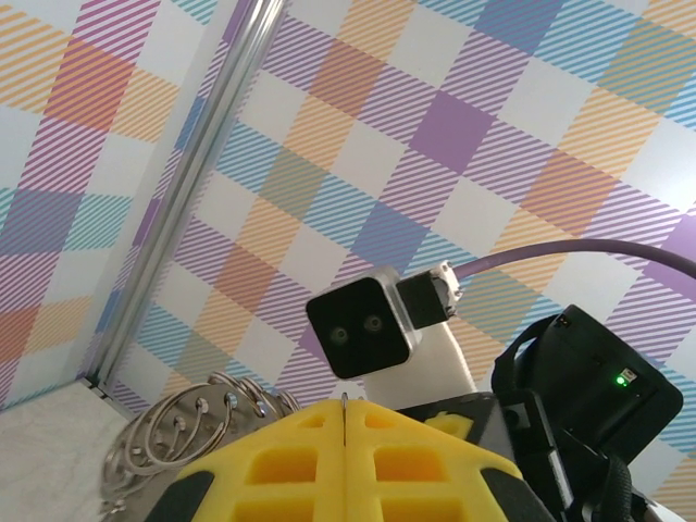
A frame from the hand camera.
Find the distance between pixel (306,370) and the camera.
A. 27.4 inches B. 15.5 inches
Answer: A.
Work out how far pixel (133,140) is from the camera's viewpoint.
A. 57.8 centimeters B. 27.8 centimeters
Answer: A.
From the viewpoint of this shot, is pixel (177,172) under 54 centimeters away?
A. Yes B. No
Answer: B.
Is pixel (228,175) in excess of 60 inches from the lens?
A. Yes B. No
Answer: B.
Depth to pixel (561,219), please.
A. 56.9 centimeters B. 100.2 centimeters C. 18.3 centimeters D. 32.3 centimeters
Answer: A.
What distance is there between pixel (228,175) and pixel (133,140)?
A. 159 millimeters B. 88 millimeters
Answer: A.
